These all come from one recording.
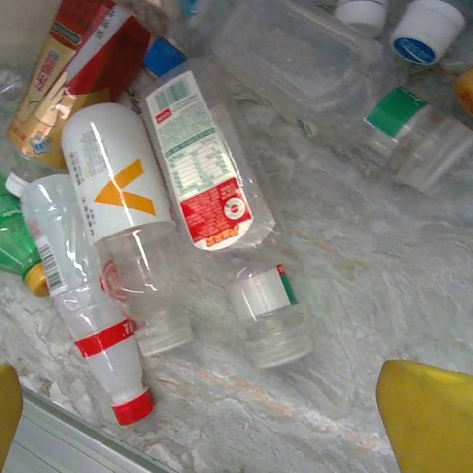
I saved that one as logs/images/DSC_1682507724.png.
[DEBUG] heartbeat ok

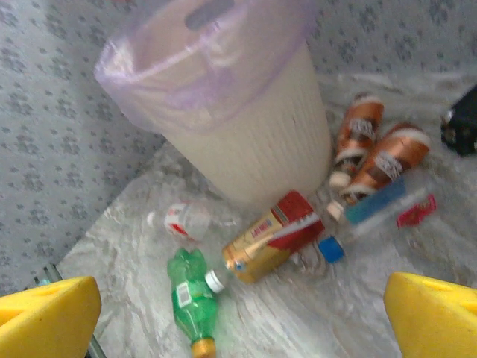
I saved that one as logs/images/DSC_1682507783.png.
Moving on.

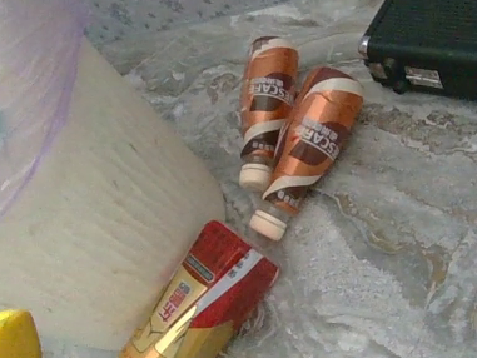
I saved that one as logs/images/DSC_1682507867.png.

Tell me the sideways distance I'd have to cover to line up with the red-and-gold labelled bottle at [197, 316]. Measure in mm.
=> For the red-and-gold labelled bottle at [197, 316]: 58 millimetres to the left.
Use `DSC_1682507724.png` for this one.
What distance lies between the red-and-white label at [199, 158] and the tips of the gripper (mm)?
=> 173 millimetres.
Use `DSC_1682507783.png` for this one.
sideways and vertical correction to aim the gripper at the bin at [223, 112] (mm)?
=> 17 millimetres to the left and 3 millimetres up, then it's aligned.
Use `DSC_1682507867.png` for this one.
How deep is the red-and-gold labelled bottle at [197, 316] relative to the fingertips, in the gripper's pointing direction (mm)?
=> The red-and-gold labelled bottle at [197, 316]: 219 millimetres.
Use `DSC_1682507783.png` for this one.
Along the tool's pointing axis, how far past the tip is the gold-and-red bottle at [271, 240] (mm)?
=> The gold-and-red bottle at [271, 240]: 248 millimetres.
